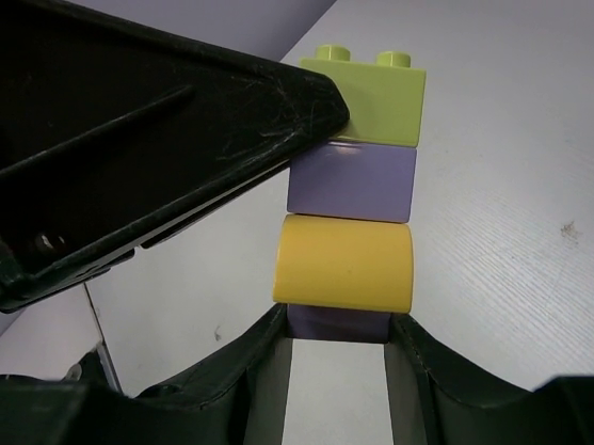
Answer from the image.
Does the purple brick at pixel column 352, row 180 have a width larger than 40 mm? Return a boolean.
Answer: false
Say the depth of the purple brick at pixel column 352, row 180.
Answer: approximately 109 mm
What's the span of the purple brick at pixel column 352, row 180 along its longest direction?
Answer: approximately 32 mm
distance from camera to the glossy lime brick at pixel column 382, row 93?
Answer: approximately 107 mm
